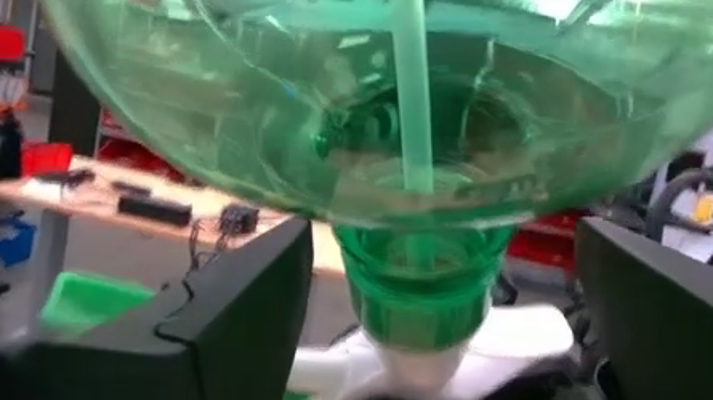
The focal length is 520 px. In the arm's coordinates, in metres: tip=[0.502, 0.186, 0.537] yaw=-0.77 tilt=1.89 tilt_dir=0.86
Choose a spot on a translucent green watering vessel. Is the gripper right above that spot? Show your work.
Translucent green watering vessel: pixel (417, 45)
Spot straight below the gripper: (425, 361)
Error right in the image: about -0.014 m
Error up in the image: about -0.046 m (measured in the arm's xy plane; from this camera angle, the point appears above the landing spot)
Image right, in the arm's axes = (cos(yaw), sin(yaw)) = (cos(-0.77), sin(-0.77)) = (0.718, -0.696)
Image up, in the arm's axes = (-sin(yaw), cos(yaw)) = (0.696, 0.718)
Move = error right * image right + error up * image up = -0.014 * (0.718, -0.696) + (-0.046) * (0.696, 0.718) = (-0.042, -0.023) m
Target = tip + move = (0.502, 0.186) + (-0.042, -0.023) = (0.460, 0.163) m
Distance to move = sqrt((-0.042)^2 + (-0.023)^2) = 0.048 m
Lined up (within 0.02 m)? 0.048 >= 0.02, so no
